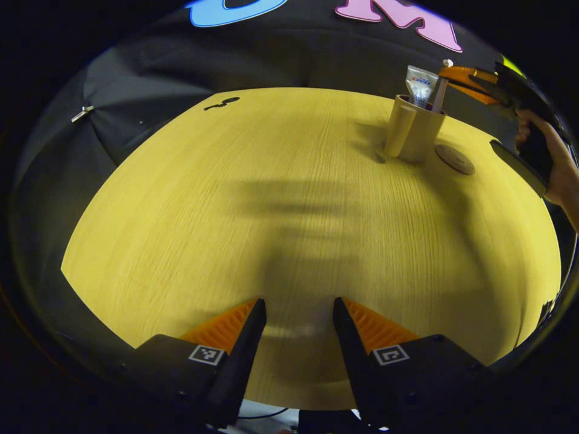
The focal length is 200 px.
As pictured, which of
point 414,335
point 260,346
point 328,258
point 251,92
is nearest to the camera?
point 414,335

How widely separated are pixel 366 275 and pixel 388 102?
0.549 metres

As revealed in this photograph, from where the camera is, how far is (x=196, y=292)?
148mm

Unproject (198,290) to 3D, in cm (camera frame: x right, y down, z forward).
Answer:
(-8.3, 7.4, 15.0)

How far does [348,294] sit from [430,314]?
0.087 metres

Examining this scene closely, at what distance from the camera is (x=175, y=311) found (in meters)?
0.136

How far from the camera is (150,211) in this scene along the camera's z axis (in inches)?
8.24

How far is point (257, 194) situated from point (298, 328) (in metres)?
0.159

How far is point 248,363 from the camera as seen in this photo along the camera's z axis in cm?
7.5

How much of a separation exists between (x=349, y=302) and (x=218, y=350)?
0.326ft

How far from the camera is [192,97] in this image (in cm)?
50.2

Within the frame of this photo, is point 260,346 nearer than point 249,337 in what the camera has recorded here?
No

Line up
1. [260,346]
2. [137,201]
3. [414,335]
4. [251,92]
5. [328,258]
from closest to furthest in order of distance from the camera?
[414,335] → [260,346] → [328,258] → [137,201] → [251,92]

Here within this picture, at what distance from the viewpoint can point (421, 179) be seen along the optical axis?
21.8 centimetres

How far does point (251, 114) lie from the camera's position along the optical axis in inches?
14.06

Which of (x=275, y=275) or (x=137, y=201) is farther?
(x=137, y=201)

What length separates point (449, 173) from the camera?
225mm

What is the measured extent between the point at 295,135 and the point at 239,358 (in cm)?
31.8

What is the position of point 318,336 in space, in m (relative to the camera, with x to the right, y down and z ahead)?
(0.022, 0.107, 0.123)

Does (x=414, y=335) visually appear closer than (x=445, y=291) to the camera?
Yes

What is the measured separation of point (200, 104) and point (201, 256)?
1.869 feet

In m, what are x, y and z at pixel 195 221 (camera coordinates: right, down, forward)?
(-0.104, 0.005, 0.196)

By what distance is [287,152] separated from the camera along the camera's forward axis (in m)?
0.259
